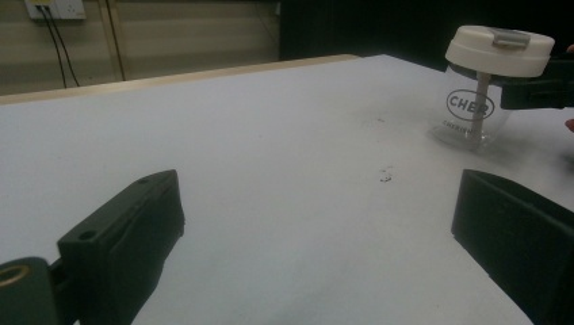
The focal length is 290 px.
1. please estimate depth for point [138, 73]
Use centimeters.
~145.6 centimeters
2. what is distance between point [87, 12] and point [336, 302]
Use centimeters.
~152.0 centimeters
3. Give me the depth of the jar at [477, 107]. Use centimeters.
~29.5 centimeters
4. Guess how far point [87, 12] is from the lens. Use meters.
~1.207 meters
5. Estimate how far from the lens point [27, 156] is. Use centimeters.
~25.0 centimeters
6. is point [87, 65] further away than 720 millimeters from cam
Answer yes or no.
yes
